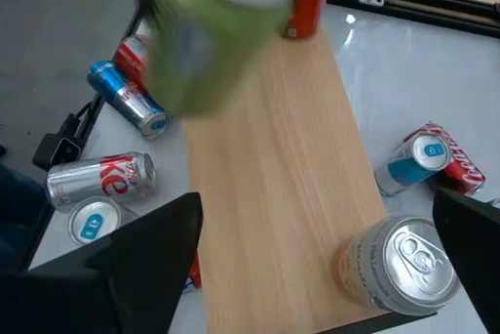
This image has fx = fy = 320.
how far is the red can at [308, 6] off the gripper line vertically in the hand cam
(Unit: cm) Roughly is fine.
up: 9 centimetres
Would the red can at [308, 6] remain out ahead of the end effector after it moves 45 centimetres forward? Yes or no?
no
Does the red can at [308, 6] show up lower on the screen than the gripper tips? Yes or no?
no
